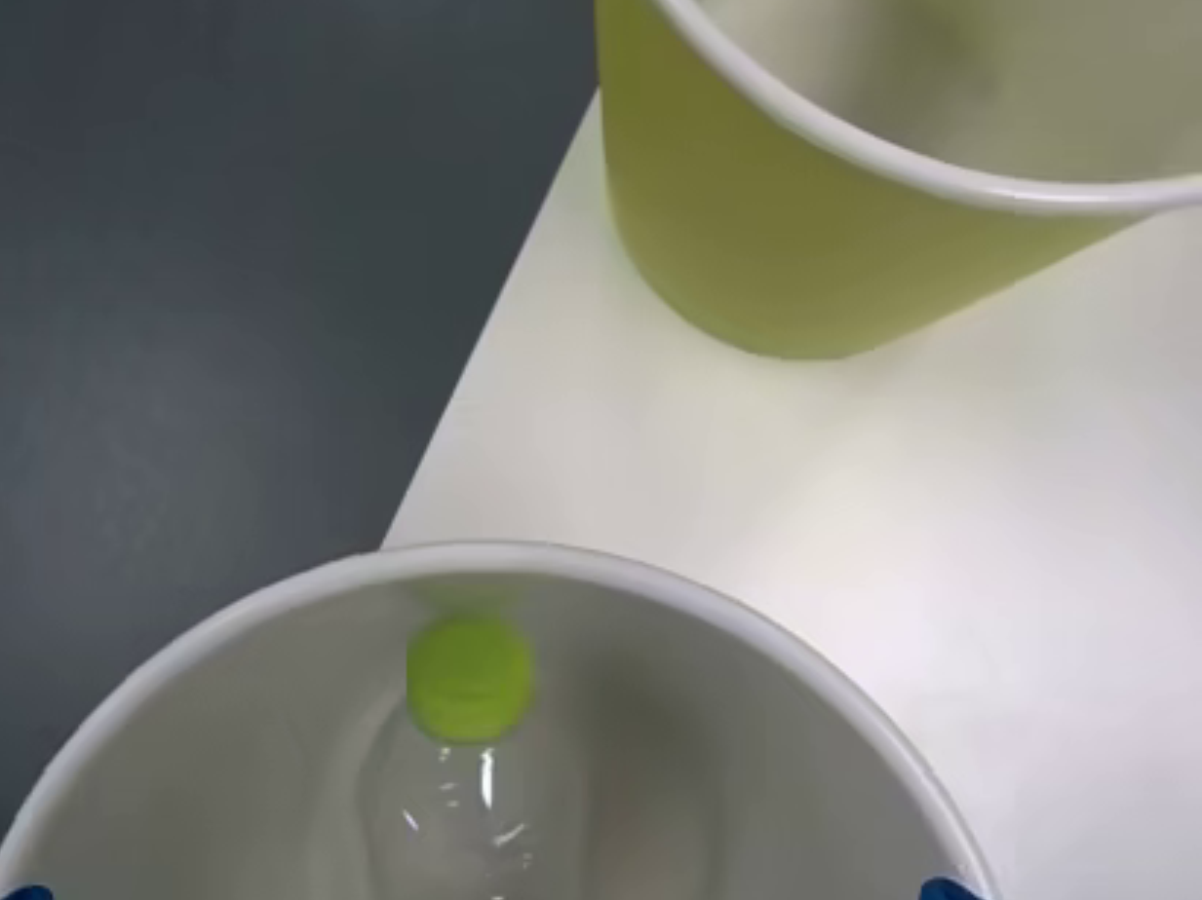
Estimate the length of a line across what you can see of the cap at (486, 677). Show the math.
Physical span: about 3.1 cm
Edges: (407, 677), (533, 677)
Span in the image = 533 - 407 = 126 px
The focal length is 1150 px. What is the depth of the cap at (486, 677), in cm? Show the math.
Depth = focal length * physical span / span in the image = 1150 * 3.1 / 126 = 28.3 cm
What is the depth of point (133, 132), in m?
0.471
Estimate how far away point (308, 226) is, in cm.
46.4
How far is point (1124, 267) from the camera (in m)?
0.450
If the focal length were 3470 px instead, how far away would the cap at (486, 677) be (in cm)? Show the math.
Depth = focal length * physical span / span in the image = 3470 * 3.1 / 126 = 85.4 cm
